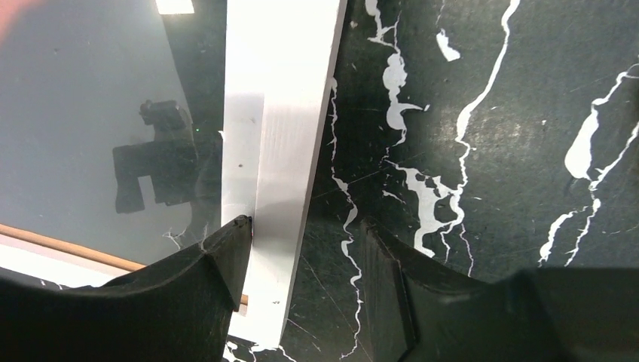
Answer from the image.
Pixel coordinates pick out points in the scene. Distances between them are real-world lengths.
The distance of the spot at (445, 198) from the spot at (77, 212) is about 190 mm.
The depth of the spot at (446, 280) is 74 mm.
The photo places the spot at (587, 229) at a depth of 135 mm.
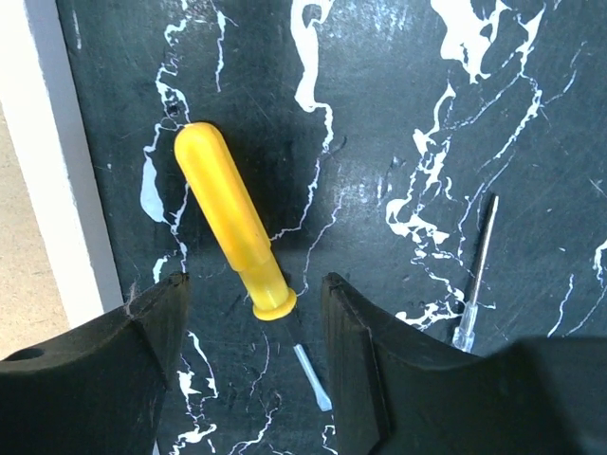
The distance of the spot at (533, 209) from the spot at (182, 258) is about 148 mm.
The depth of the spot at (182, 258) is 171 mm.
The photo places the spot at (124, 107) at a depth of 143 mm.
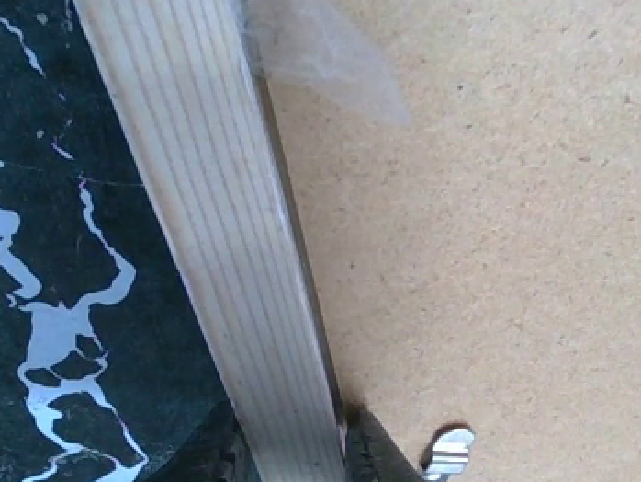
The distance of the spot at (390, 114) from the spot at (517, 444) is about 83 mm.
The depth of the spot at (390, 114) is 112 mm.
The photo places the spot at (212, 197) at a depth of 108 mm.
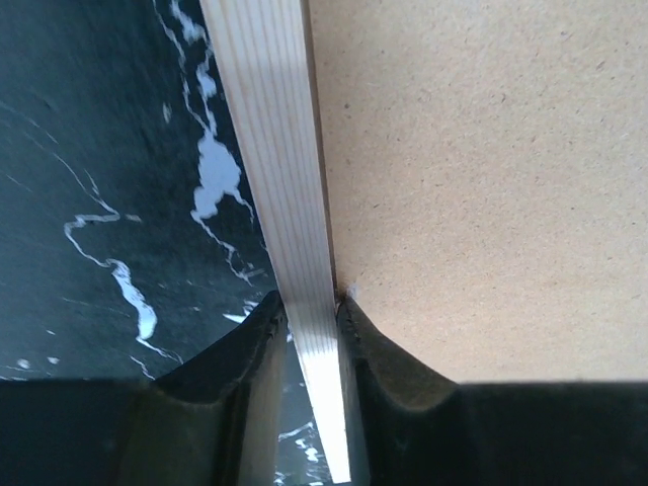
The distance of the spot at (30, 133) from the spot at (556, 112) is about 122 mm.
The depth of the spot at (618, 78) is 99 mm.
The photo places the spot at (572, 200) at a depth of 124 mm.
